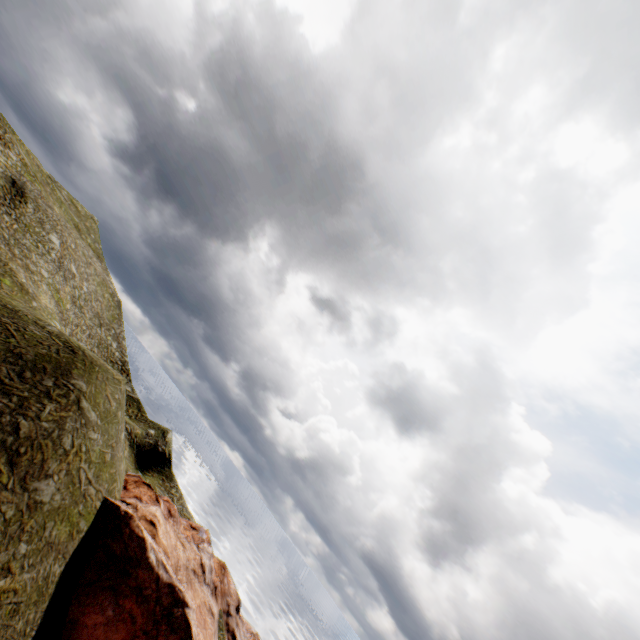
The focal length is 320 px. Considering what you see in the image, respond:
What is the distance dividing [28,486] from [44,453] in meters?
1.83

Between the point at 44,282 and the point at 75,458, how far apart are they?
26131 millimetres

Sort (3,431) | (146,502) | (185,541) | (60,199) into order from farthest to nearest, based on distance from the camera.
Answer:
(60,199) > (185,541) > (146,502) > (3,431)

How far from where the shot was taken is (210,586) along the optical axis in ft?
106

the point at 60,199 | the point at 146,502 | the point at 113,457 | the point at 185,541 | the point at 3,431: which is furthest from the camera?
the point at 60,199

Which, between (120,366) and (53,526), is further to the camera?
(120,366)

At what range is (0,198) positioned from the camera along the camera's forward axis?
36438mm

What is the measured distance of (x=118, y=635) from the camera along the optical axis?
1934 cm

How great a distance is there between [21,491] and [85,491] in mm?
4528

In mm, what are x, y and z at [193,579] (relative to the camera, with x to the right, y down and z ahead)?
(-11384, 23352, 28797)

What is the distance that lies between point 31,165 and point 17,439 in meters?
53.6

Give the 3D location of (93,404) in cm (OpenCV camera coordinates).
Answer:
(-1697, 633, 2397)

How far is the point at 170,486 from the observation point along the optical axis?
40.5 meters

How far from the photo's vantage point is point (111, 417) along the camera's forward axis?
25.7 meters

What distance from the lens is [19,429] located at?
18422 millimetres

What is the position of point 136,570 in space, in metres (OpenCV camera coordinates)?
(-12.40, 16.93, 21.62)

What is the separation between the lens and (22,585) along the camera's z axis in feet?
54.5

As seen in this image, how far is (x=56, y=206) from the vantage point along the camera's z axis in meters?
52.6

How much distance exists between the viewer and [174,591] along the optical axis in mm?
21844

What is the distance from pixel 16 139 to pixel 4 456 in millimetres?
57018

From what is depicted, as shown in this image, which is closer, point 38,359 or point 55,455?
point 55,455

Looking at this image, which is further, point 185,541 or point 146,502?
point 185,541

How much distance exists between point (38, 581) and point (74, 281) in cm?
3979
